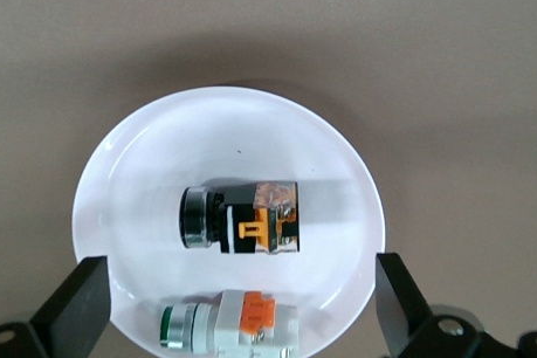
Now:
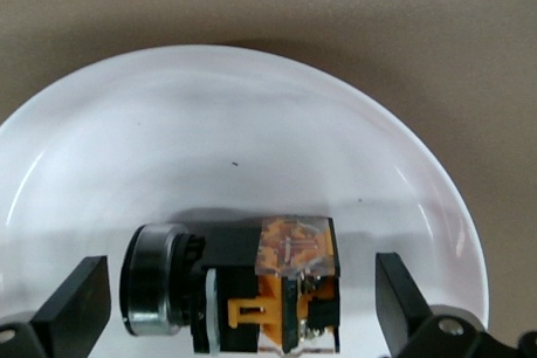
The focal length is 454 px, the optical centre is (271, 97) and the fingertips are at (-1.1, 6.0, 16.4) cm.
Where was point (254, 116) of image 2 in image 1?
[250, 124]
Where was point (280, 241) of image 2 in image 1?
[266, 194]
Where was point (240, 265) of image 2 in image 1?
[245, 203]
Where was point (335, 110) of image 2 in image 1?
[298, 120]
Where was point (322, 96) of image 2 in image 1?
[290, 112]
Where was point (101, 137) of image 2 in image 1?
[160, 138]
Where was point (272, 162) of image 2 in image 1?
[261, 149]
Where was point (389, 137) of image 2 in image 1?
[327, 134]
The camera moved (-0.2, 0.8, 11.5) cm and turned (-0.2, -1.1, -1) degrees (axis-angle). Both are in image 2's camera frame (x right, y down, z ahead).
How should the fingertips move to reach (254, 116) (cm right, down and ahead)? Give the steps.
In image 1: (250, 124)
Lens distortion: small
Without the rotation = (250, 124) rotated by (0.2, 1.1, 1) degrees = (258, 122)
Disparity in y = 122 − 116 = 6 px, too small to triangulate
Estimated depth ≈ 15.2 cm
Right of the camera = (x − centre x) × depth ÷ focal length = (254 − 271) × 15.2 ÷ 454 = -0.6 cm
Down from the camera = (y − centre y) × depth ÷ focal length = (116 − 97) × 15.2 ÷ 454 = 0.6 cm
Offset = (right, down, depth) − fingertips = (-0.6, 0.6, 15.2) − (-1.1, 6.0, 16.4) = (0.5, -5.4, -1.2) cm
Would closing now pinch that exact spot? no
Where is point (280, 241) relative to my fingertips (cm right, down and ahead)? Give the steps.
In image 1: (266, 194)
Lens distortion: small
Without the rotation = (266, 194) rotated by (0.2, 1.1, 1) degrees = (273, 192)
Disparity in y = 192 − 241 = -49 px
Pixels from centre = 192 − 97 = 95 px
Depth = (focal length × move down − pixels from centre × move ahead) ÷ disparity = (454 × 0.8 − 95 × 11.5) ÷ (-49) = (363.2 − 1092.5) ÷ (-49) = -729.3 ÷ (-49) = 14.9 cm
Right of the camera = (x − centre x) × depth ÷ focal length = (280 − 271) × 14.9 ÷ 454 = 0.3 cm
Down from the camera = (y − centre y) × depth ÷ focal length = (241 − 97) × 14.9 ÷ 454 = 4.7 cm
Offset = (right, down, depth) − fingertips = (0.3, 4.7, 14.9) − (-1.1, 6.0, 16.4) = (1.4, -1.3, -1.5) cm
Would closing now pinch that exact spot? maybe
